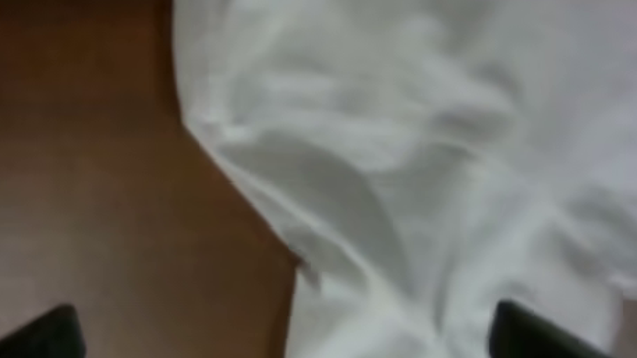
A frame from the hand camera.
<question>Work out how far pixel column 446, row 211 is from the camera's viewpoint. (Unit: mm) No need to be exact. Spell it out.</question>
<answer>two hundred ten millimetres</answer>
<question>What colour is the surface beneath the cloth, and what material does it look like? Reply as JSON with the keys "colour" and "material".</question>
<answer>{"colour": "brown", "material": "wood"}</answer>
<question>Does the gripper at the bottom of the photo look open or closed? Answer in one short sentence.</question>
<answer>The gripper looks open, with its two dark tips far apart.</answer>
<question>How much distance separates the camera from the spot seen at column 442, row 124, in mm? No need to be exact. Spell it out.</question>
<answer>one hundred ninety-five millimetres</answer>
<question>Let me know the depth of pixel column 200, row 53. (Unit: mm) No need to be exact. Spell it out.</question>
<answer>one hundred seventy-four millimetres</answer>
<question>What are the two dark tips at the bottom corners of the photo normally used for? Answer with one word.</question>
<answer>Gripping</answer>
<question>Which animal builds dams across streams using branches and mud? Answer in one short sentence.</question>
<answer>Beavers build dams from branches and mud.</answer>
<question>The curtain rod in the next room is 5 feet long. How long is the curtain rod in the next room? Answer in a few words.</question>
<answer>5 feet long</answer>
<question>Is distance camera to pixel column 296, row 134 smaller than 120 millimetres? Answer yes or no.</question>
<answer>no</answer>
